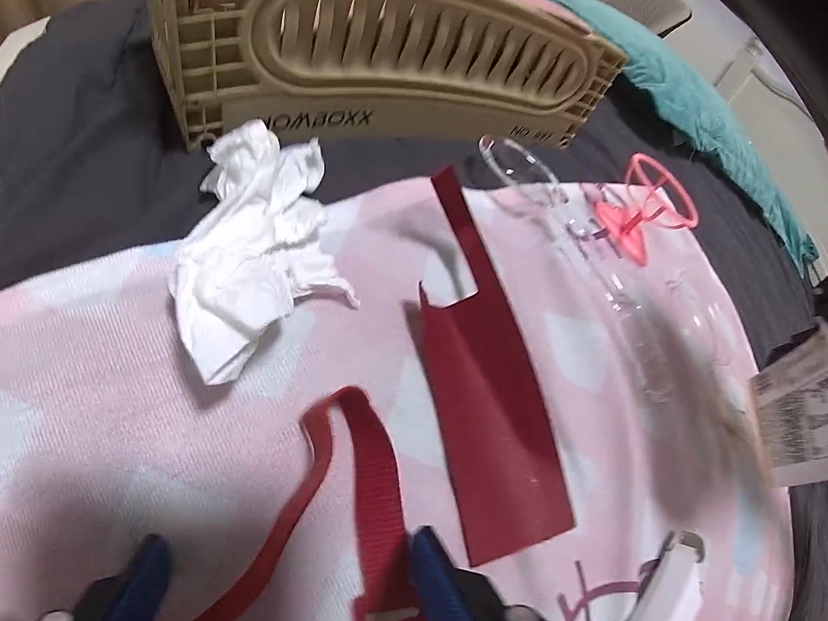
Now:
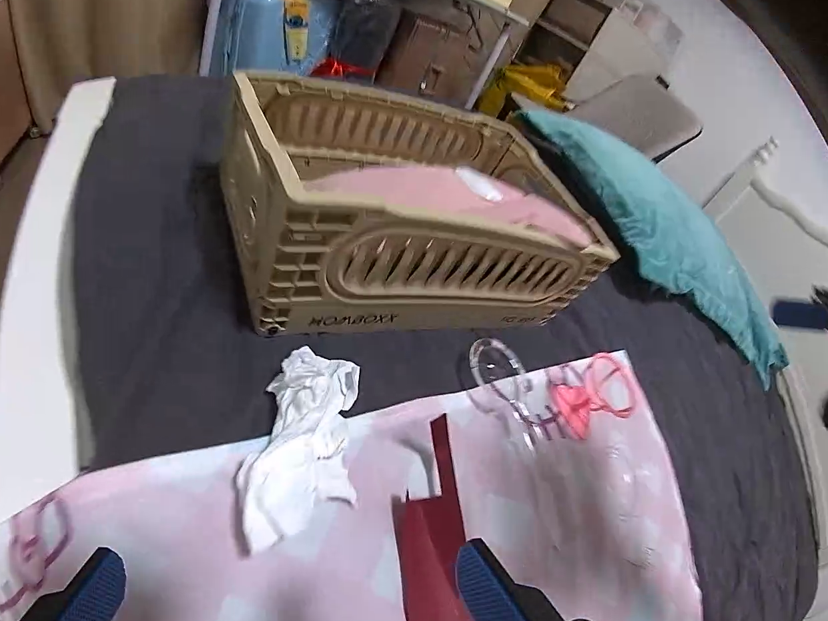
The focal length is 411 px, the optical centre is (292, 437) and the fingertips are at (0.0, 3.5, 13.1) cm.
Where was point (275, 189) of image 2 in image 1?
out of view
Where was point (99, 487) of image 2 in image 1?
out of view
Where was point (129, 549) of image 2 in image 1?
[12, 402]
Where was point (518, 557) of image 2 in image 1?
[604, 399]
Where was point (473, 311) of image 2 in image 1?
[472, 115]
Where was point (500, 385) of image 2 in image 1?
[528, 191]
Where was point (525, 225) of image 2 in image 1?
[505, 1]
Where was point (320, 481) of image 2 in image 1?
[295, 271]
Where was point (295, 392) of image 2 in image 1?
[228, 161]
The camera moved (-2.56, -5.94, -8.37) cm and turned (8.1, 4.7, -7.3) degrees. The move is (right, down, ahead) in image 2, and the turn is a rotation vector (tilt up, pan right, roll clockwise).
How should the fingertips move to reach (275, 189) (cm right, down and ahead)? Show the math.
In image 1: out of view, so can't triangulate
Estimated depth ~ 18.0 cm
Right of the camera ~ -0.9 cm
Down from the camera ~ -12.5 cm
Offset = (right, down, depth) - fingertips = (-0.9, -12.5, 18.0) - (0.0, 3.5, 13.1) = (-0.9, -16.0, 4.9) cm
Would the fingertips close on that exact spot? no
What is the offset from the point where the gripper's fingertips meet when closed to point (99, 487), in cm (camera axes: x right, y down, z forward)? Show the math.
In image 1: out of view, so can't triangulate
Estimated depth ~ 18.2 cm
Right of the camera ~ -9.3 cm
Down from the camera ~ 2.4 cm
Offset = (right, down, depth) - fingertips = (-9.3, 2.4, 18.2) - (0.0, 3.5, 13.1) = (-9.3, -1.1, 5.1) cm
Would the fingertips close on that exact spot? no
